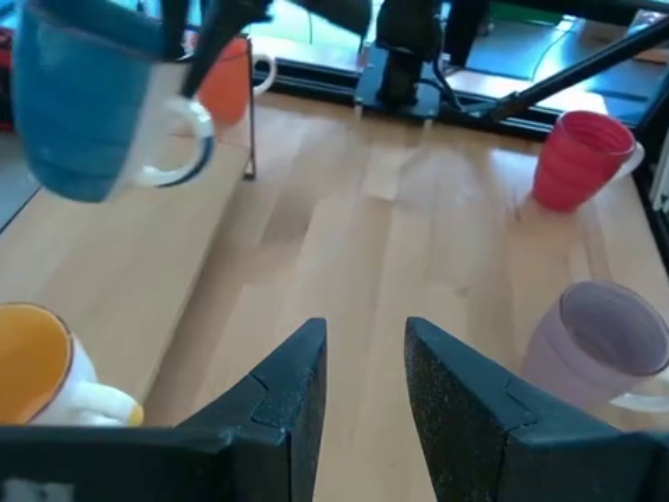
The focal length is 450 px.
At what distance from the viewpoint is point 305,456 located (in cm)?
7.3

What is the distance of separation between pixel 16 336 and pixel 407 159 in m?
0.51

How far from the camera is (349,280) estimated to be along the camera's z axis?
48.9 cm

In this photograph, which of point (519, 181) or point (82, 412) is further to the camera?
point (519, 181)

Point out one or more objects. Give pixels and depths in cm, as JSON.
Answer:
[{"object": "blue mug", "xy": [95, 96], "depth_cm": 23.5}]

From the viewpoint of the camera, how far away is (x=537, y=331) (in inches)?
15.79

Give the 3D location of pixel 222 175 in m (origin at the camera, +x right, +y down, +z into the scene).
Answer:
(-0.129, -0.087, 0.515)

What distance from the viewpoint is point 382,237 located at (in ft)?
1.76

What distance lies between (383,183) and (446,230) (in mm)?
106

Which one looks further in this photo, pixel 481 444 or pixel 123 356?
pixel 123 356

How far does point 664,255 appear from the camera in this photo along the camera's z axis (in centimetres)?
56.9

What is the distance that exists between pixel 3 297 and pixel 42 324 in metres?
0.16

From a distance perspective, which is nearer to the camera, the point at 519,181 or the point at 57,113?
the point at 57,113

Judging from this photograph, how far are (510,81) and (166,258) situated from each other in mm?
645

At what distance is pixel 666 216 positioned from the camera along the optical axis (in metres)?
0.61

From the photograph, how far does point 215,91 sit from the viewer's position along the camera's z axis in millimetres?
606

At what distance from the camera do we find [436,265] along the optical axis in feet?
1.69

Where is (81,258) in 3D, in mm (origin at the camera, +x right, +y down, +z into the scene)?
(-241, 7, 420)
